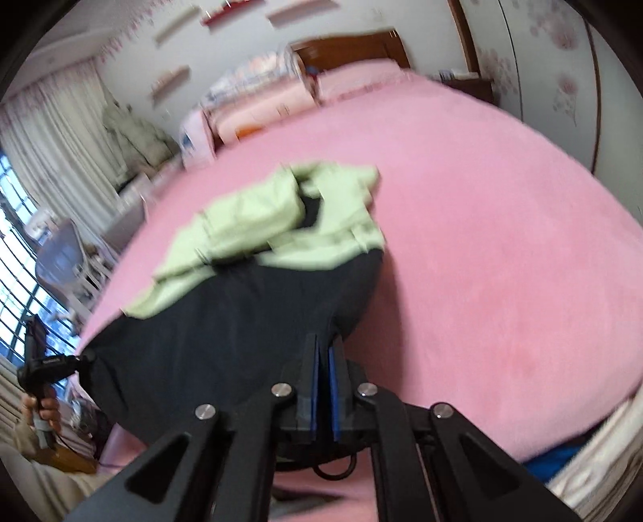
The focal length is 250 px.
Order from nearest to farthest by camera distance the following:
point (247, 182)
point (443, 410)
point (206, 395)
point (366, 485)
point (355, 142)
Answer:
point (443, 410), point (366, 485), point (206, 395), point (355, 142), point (247, 182)

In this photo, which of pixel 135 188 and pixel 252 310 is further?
pixel 135 188

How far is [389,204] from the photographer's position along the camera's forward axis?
15.00 inches

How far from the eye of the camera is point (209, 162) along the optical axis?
128.8cm

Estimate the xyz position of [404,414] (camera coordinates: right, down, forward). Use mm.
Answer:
(24, 41, 63)

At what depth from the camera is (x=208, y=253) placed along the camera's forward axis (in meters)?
0.406

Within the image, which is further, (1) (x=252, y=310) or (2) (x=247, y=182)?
(2) (x=247, y=182)

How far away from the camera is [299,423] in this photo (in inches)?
2.56

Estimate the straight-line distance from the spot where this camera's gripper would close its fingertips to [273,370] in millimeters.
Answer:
138

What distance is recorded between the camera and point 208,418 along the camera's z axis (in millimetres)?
61

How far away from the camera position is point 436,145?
1.545 feet

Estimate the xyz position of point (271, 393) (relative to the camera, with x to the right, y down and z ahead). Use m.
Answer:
(-0.017, 0.039, 0.075)

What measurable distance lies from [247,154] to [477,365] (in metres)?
1.140

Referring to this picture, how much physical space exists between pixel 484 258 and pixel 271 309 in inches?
10.57

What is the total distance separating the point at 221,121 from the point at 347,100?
77.0 centimetres

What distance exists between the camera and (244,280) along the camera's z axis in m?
0.363

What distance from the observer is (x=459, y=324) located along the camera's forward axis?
216mm

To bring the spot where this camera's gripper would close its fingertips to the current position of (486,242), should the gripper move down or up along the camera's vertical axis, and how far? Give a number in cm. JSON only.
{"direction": "up", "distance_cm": 7.9}

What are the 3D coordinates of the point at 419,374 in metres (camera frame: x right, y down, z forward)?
(0.089, 0.090, 0.203)

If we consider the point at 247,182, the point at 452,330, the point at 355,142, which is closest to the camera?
the point at 452,330

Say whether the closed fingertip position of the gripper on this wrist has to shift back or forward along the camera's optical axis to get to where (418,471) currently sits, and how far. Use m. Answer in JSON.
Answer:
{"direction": "back", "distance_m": 0.087}

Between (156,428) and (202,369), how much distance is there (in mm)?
123

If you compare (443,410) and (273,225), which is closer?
(443,410)

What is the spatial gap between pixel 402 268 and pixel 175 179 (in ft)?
5.615

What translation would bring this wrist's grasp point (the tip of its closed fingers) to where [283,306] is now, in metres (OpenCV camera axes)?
(-0.049, 0.000, 0.167)

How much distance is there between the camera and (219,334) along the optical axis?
303 millimetres

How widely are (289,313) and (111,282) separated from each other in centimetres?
98.8
